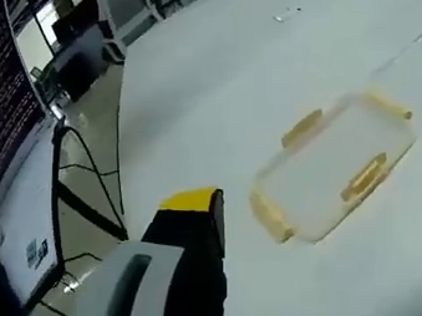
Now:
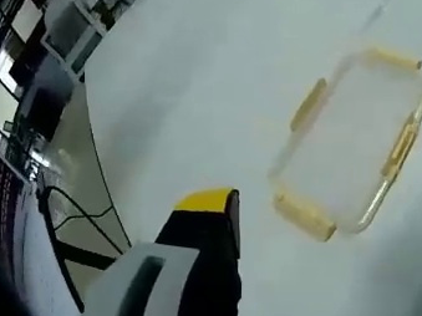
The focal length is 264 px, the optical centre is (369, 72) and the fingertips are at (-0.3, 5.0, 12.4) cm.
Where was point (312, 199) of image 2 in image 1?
[281, 206]
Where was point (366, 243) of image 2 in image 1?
[319, 252]
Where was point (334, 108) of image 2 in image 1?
[326, 138]
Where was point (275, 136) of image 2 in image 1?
[269, 148]
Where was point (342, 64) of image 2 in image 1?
[342, 102]
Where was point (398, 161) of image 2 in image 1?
[361, 191]
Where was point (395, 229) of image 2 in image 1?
[344, 248]
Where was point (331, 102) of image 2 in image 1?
[325, 133]
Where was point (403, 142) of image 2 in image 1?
[367, 176]
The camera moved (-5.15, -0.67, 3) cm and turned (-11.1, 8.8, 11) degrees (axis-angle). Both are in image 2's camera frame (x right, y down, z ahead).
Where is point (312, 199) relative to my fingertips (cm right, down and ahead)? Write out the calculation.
Match in image 1: (281, 206)
Lens distortion: noticeable, but triangulation still works here
With the camera's turn undone = (281, 206) rotated by (11.1, -8.8, -11) degrees = (265, 170)
Shift in x = 265 - 312 = -47 px
Pixels from centre = 265 - 369 = -104 px
Depth = (focal length * move right - pixels from centre * move ahead) / shift = (264 * (-5.15) - (-104) * 3) / (-47) = (-1359.6 - (-312)) / (-47) = -1047.6 / (-47) = 22.3 cm
Right of the camera ~ -5.4 cm
Down from the camera ~ 11.9 cm
Offset = (right, down, depth) - fingertips = (-5.4, 11.9, 22.3) - (-0.3, 5.0, 12.4) = (-5.1, 6.9, 9.9) cm
Would closing now pinch that exact spot? no
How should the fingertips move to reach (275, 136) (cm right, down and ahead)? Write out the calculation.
Match in image 1: (269, 148)
Lens distortion: noticeable, but triangulation still works here
With the camera's turn undone = (269, 148) rotated by (11.1, -8.8, -11) degrees = (238, 120)
Shift in x = 238 - 275 = -37 px
Pixels from centre = 238 - 369 = -131 px
Depth = (focal length * move right - pixels from centre * move ahead) / shift = (264 * (-5.15) - (-131) * 3) / (-37) = (-1359.6 - (-393)) / (-37) = -966.6 / (-37) = 26.1 cm
Right of the camera ~ -9.9 cm
Down from the camera ~ 6.7 cm
Offset = (right, down, depth) - fingertips = (-9.9, 6.7, 26.1) - (-0.3, 5.0, 12.4) = (-9.6, 1.7, 13.7) cm
Would closing now pinch that exact spot? no
